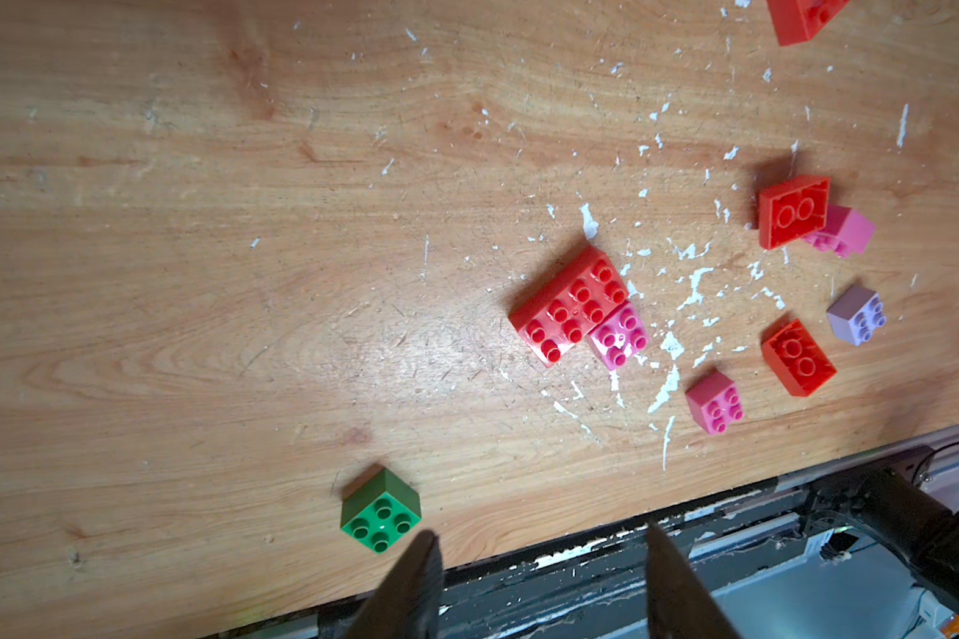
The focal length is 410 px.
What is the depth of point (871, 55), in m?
0.26
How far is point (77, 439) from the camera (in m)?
0.18
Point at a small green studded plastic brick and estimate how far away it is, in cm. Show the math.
Pixel: (380, 510)
Edges: (359, 488), (401, 536)
Size in pixels = sqrt((401 - 359)^2 + (536 - 488)^2) = 64 px
Physical size: about 3.5 cm
Depth = focal length * physical size / size in pixels = 410 * 3.5 / 64 = 22.4 cm
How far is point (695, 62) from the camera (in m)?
0.22
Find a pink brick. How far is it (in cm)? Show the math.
Pixel: (714, 400)
Edges: (695, 421), (735, 388)
Size in pixels = sqrt((735 - 695)^2 + (421 - 388)^2) = 52 px
Physical size: about 3.7 cm
Depth = focal length * physical size / size in pixels = 410 * 3.7 / 52 = 29.2 cm
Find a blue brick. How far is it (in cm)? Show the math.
Pixel: (856, 311)
Edges: (840, 298), (873, 331)
Size in pixels = sqrt((873 - 840)^2 + (331 - 298)^2) = 47 px
Physical size: about 3.7 cm
Depth = focal length * physical size / size in pixels = 410 * 3.7 / 47 = 32.3 cm
